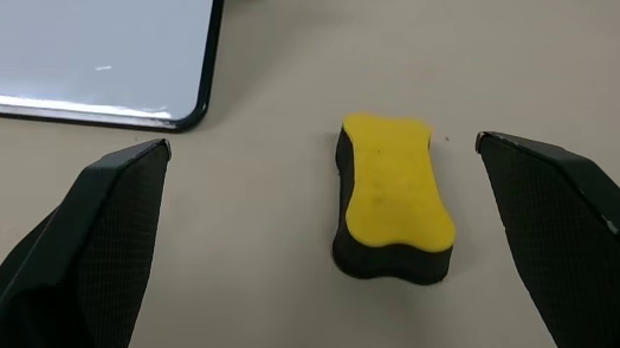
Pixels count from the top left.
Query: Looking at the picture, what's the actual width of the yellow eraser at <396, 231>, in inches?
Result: 1.5 in
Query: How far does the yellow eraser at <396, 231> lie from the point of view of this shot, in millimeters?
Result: 164 mm
